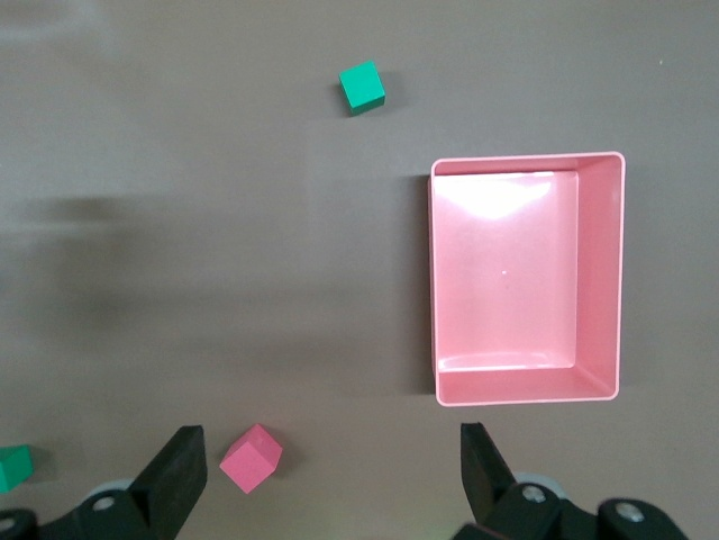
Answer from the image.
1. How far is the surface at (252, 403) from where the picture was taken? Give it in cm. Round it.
69
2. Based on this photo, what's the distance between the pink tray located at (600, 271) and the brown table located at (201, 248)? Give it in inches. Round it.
23
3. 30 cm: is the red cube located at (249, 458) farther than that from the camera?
yep
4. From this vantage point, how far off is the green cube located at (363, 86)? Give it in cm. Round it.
58
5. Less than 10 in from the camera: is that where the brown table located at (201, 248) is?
nope
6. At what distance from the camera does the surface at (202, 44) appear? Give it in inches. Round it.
24
